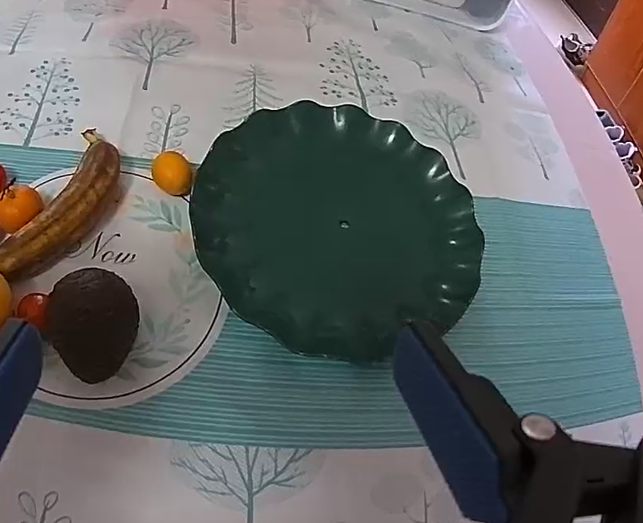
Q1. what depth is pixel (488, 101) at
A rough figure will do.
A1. Approximately 555 mm.

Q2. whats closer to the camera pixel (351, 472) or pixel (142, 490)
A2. Pixel (142, 490).

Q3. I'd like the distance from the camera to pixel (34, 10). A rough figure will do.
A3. Approximately 464 mm.

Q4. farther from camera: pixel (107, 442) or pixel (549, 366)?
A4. Pixel (549, 366).

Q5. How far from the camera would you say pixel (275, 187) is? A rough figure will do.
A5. Approximately 400 mm.

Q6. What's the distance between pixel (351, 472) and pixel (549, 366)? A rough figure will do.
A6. Approximately 198 mm.

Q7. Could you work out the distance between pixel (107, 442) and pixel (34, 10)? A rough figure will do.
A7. Approximately 510 mm.

